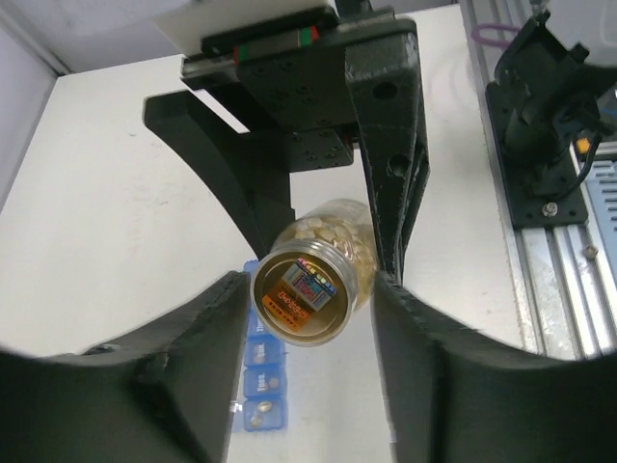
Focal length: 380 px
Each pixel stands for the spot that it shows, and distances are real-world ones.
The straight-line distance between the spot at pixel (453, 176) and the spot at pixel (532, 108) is 122mm.
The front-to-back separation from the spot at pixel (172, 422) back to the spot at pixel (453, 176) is 358mm.
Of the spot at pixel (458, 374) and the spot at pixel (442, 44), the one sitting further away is the spot at pixel (442, 44).
